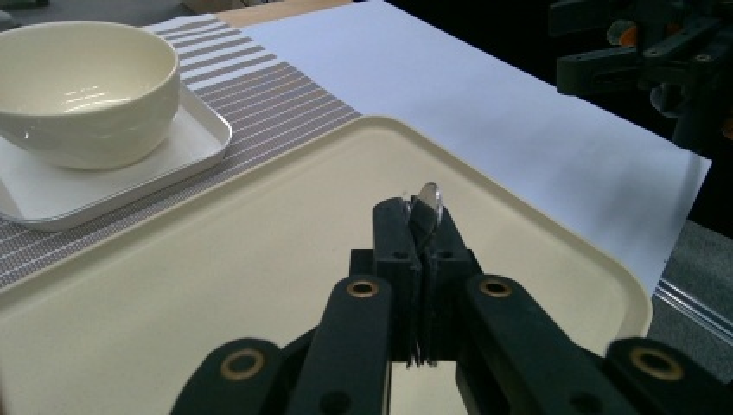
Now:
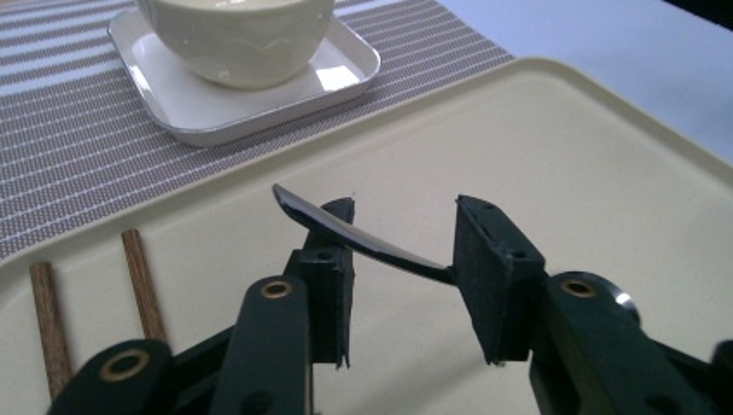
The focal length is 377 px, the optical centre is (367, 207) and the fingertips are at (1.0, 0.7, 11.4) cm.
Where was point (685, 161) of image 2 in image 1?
[486, 191]
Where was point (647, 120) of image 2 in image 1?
[458, 161]
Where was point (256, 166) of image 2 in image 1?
[107, 245]
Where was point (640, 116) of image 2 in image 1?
[453, 159]
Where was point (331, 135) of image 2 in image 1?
[180, 208]
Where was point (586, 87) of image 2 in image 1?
[415, 137]
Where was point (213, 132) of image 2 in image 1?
[62, 219]
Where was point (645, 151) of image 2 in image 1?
[458, 186]
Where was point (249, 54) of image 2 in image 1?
[96, 143]
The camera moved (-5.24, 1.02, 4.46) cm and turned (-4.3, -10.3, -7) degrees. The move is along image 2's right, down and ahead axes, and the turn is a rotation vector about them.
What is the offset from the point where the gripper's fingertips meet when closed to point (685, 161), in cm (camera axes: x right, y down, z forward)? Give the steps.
Match in image 1: (486, 191)
Lens distortion: small
Corrected for the turn = (486, 191) rotated by (4.3, 10.3, 7) degrees = (570, 180)
Disparity in x = 570 - 685 = -115 px
Pixels from centre = 570 - 367 = 203 px
Depth = (focal length * move right - pixels from centre * move ahead) / disparity = (377 * (-5.24) - 203 * 4.46) / (-115) = (-1975.48 - 905.38) / (-115) = -2880.86 / (-115) = 25.1 cm
Right of the camera: about 21.5 cm
Down from the camera: about -3.1 cm
Offset = (right, down, depth) - fingertips = (21.5, -3.1, 25.1) - (1.0, 0.7, 11.4) = (20.5, -3.8, 13.7) cm
Between the fingers? no
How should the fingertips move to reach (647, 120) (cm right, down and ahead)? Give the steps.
Match in image 1: (458, 161)
Lens distortion: small
Corrected for the turn = (458, 161) rotated by (4.3, 10.3, 7) degrees = (543, 145)
Disparity in x = 543 - 647 = -104 px
Pixels from centre = 543 - 367 = 176 px
Depth = (focal length * move right - pixels from centre * move ahead) / disparity = (377 * (-5.24) - 176 * 4.46) / (-104) = (-1975.48 - 784.96) / (-104) = -2760.44 / (-104) = 26.5 cm
Right of the camera: about 19.9 cm
Down from the camera: about -6.2 cm
Offset = (right, down, depth) - fingertips = (19.9, -6.2, 26.5) - (1.0, 0.7, 11.4) = (18.9, -6.9, 15.1) cm
Between the fingers? no
